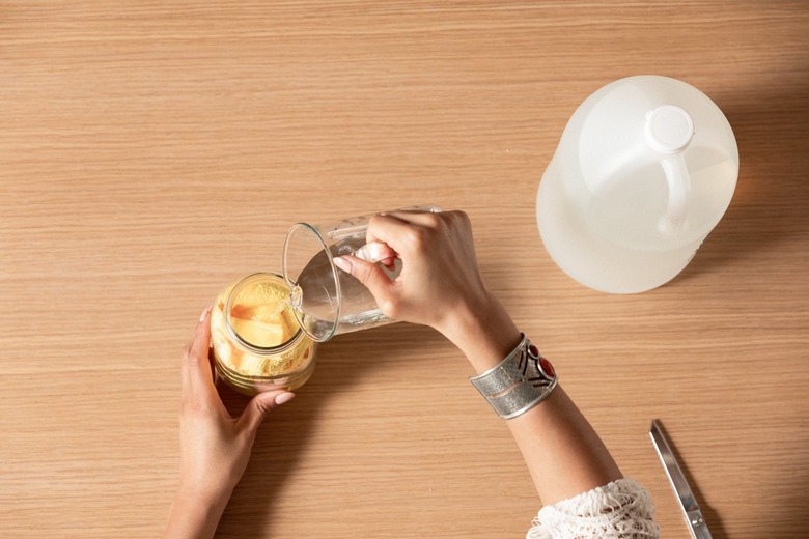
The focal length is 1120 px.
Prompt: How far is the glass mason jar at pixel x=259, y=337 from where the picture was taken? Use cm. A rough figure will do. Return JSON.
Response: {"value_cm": 99}

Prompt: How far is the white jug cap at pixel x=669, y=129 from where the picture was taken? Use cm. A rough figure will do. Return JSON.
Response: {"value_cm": 90}

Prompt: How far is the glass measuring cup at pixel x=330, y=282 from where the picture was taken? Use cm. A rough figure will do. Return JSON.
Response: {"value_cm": 95}

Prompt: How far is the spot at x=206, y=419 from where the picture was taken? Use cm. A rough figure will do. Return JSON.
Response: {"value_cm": 102}

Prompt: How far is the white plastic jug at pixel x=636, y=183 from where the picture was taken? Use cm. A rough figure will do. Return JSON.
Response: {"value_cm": 94}

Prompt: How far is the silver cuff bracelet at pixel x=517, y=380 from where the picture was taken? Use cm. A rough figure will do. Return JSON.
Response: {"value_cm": 93}

